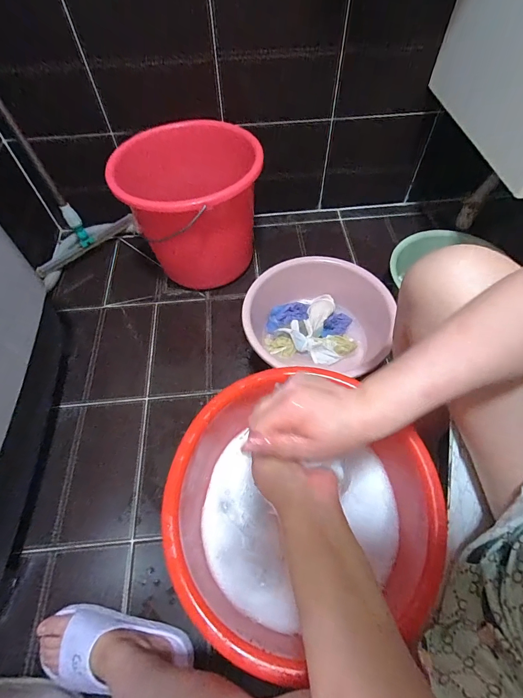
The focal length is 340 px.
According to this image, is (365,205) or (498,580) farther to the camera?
(365,205)

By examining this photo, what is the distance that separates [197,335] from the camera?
3.153 feet

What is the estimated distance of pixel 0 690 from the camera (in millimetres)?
543

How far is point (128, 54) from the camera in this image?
0.832 metres

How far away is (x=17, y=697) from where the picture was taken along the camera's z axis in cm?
52.8

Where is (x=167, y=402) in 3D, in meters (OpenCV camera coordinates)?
(-0.224, 0.129, 0.807)

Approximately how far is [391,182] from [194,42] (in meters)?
0.701

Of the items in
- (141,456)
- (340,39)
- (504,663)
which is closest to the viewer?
(504,663)

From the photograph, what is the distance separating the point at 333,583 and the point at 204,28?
106.9 centimetres

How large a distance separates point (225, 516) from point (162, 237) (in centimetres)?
61.9

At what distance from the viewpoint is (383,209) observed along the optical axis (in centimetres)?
118.8

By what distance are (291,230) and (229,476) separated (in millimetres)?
850

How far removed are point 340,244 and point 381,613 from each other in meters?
1.063

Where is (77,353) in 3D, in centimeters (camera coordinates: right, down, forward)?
(-50.0, 1.4, 91.5)

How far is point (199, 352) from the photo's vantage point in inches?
37.83

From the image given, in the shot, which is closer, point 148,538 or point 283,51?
point 148,538

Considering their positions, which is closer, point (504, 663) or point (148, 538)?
point (504, 663)

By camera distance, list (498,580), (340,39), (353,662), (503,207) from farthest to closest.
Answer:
(503,207) → (340,39) → (498,580) → (353,662)

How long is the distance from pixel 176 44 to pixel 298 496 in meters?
1.026

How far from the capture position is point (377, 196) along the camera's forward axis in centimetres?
117.6

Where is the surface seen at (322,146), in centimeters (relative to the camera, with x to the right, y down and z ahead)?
(18.8, -62.7, 104.7)

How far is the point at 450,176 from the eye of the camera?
1106 mm

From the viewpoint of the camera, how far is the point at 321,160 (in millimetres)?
1085
